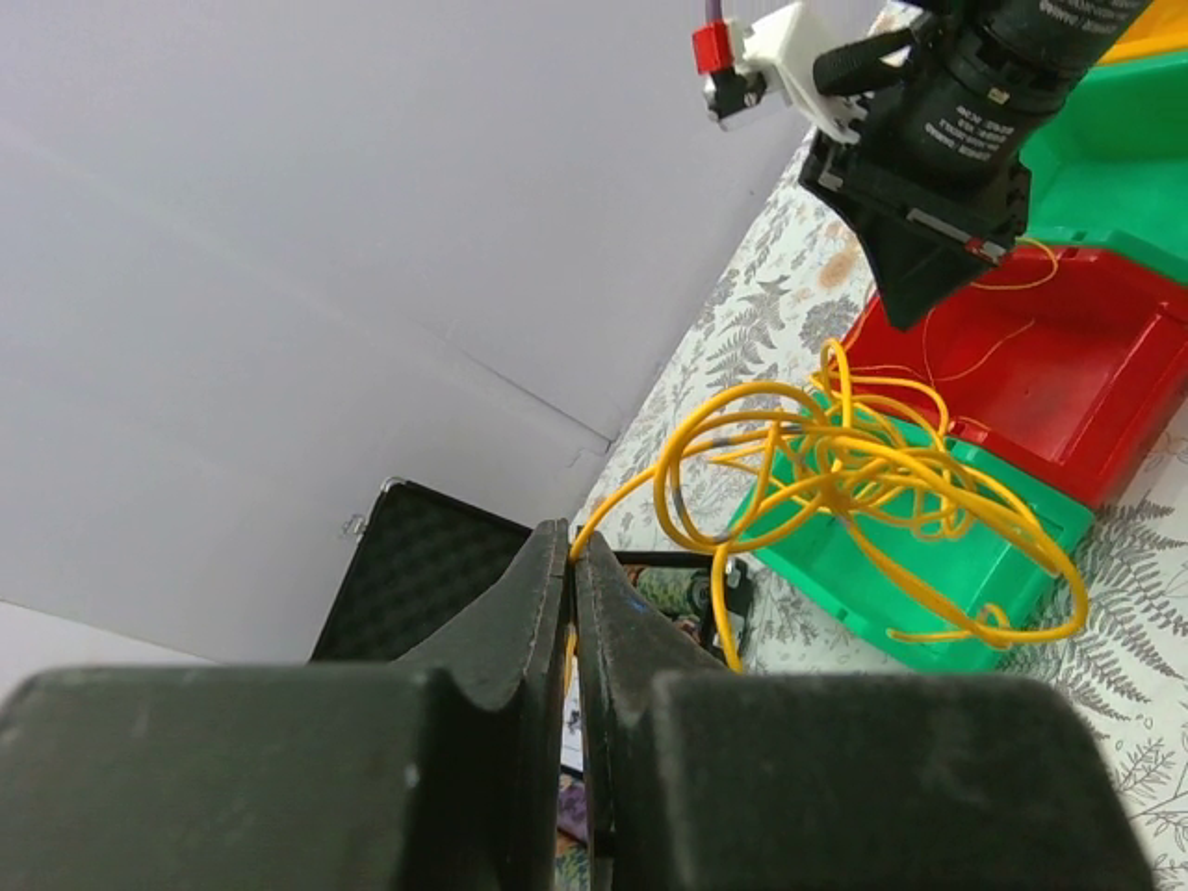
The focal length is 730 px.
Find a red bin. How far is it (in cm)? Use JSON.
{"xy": [1062, 372], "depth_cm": 44.5}
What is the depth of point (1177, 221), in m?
0.43
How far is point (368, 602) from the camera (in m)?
0.66
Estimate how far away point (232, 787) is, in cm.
3.0
